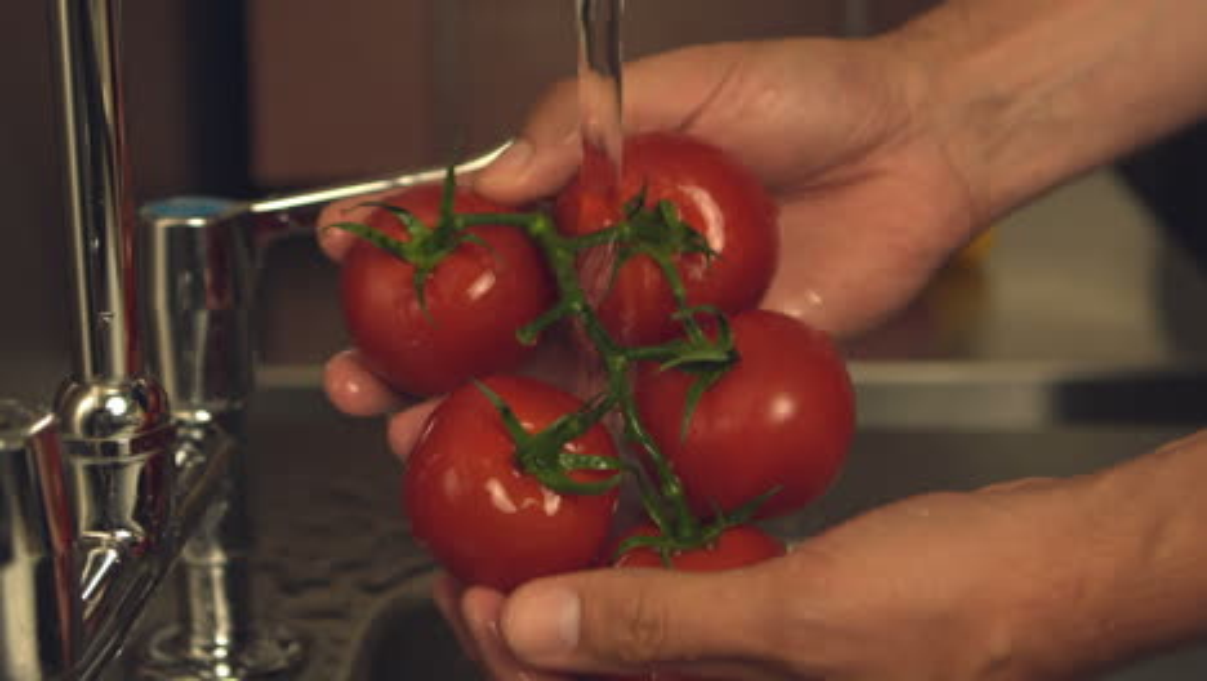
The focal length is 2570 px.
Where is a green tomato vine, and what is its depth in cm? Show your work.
Position in the image: (612, 357)
Opposite edges: (452, 176), (720, 532)
Size in the image = √((720 − 452)² + (532 − 176)²) = 446 px
Real size ≈ 12.9 cm
Depth = focal length × real size ÷ size in the image = 2570 × 12.9 ÷ 446 = 74.3 cm
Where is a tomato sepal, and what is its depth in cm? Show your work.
Position in the image: (553, 447)
Opposite edges: (475, 385), (622, 481)
Size in the image = √((622 − 475)² + (481 − 385)²) = 176 px
Real size ≈ 4.8 cm
Depth = focal length × real size ÷ size in the image = 2570 × 4.8 ÷ 176 = 70.1 cm
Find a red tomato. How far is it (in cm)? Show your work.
Position in the image: (697, 207)
Opposite edges: (581, 266), (772, 202)
Size in the image = √((772 − 581)² + (266 − 202)²) = 201 px
Real size ≈ 6.2 cm
Depth = focal length × real size ÷ size in the image = 2570 × 6.2 ÷ 201 = 79.3 cm
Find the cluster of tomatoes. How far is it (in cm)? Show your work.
Position in the image: (648, 346)
Opposite edges: (344, 305), (849, 429)
Size in the image = √((849 − 344)² + (429 − 305)²) = 520 px
Real size ≈ 15.4 cm
Depth = focal length × real size ÷ size in the image = 2570 × 15.4 ÷ 520 = 76.1 cm
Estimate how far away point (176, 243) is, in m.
0.738
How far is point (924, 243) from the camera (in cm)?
96.3
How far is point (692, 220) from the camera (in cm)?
78.5
